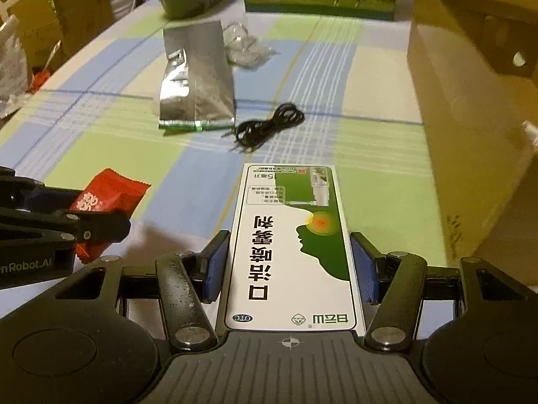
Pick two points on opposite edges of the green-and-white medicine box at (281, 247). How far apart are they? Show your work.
Physical span ≈ 4.2 cm
Opposite edges: (230, 247), (351, 249)
Span in pixels = √((351 - 230)² + (249 - 247)²) = 121 px
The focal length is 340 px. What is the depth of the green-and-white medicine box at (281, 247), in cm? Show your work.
Depth = focal length × physical span / span in pixels = 340 × 4.2 / 121 = 11.8 cm
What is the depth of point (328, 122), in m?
0.317
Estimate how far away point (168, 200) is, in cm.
25.2
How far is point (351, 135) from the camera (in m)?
0.302
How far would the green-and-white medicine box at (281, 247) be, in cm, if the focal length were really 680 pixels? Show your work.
Depth = focal length × physical span / span in pixels = 680 × 4.2 / 121 = 23.6 cm
